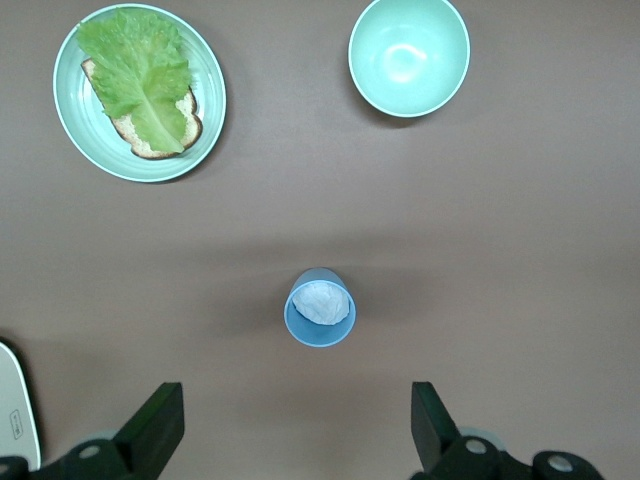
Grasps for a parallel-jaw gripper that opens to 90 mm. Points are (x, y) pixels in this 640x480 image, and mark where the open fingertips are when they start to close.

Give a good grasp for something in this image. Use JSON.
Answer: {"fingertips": [[284, 297], [353, 292]]}

